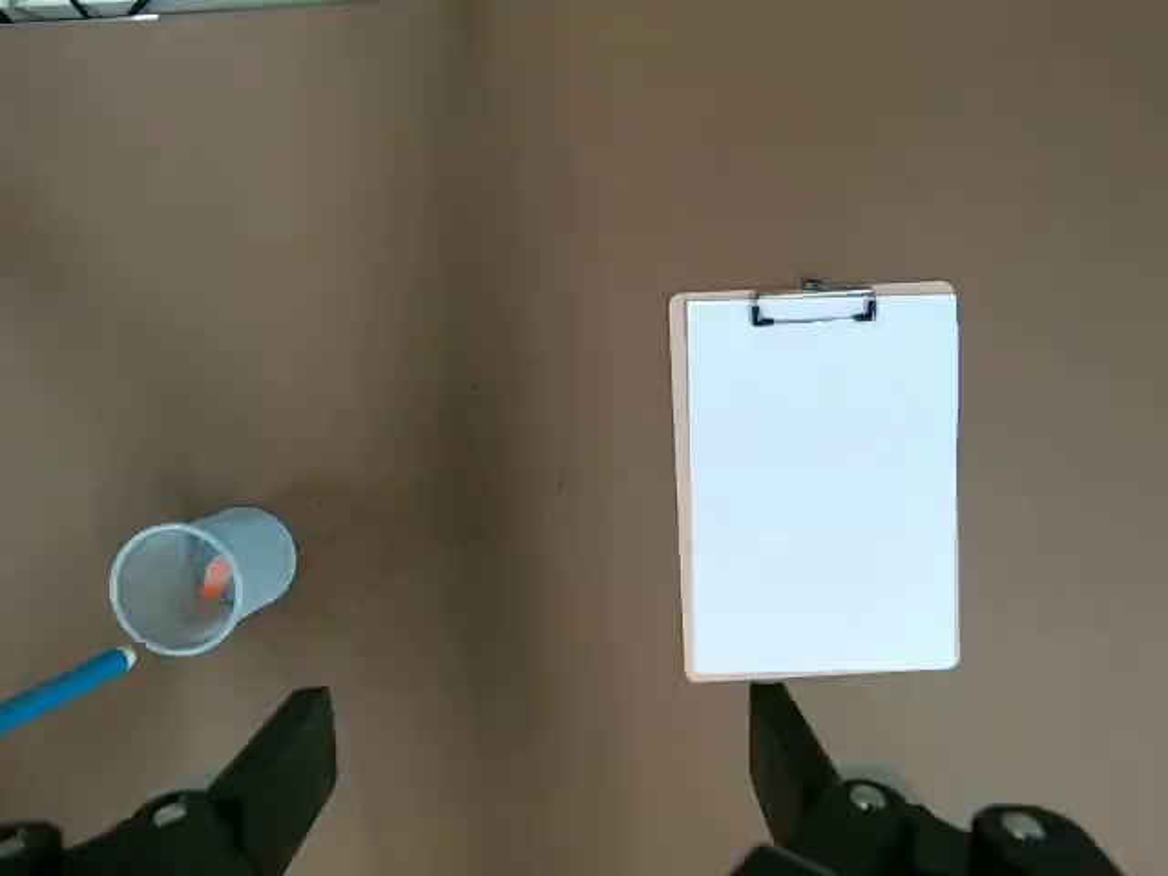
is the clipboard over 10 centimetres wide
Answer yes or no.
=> Yes.
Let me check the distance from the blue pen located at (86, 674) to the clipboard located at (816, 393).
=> 52.6 centimetres.
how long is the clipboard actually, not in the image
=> 31.4 centimetres.
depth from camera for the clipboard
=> 55.9 centimetres.
